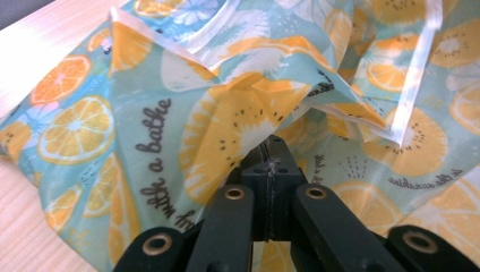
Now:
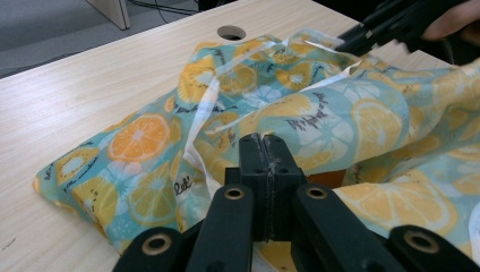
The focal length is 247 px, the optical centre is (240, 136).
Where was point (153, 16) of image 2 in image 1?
out of view
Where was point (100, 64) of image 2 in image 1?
[47, 27]
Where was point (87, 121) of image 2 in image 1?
[34, 83]
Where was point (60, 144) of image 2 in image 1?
[8, 107]
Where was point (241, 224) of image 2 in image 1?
on the gripper
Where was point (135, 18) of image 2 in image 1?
out of view
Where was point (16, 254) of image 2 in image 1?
out of view
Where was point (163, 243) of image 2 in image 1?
on the gripper
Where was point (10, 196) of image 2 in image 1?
out of view
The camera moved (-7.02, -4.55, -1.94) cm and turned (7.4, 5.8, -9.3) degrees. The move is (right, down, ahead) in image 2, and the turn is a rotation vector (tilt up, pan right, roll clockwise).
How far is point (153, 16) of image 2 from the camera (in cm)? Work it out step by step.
Match in image 1: out of view, so can't triangulate
Estimated depth ≈ 168.6 cm
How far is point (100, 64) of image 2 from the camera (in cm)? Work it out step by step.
Match in image 1: (47, 27)
Lens distortion: small
Without the rotation = (47, 27) rotated by (-7.4, -5.8, 9.3) degrees = (35, 24)
Disparity in x = 35 − 100 = -65 px
Pixels from centre = 35 − 240 = -205 px
Depth = (focal length × move right − pixels from centre × move ahead) ÷ disparity = (247 × (-7.02) − (-205) × (-1.94)) ÷ (-65) = (-1733.94 − 397.7) ÷ (-65) = -2131.64 ÷ (-65) = 32.8 cm
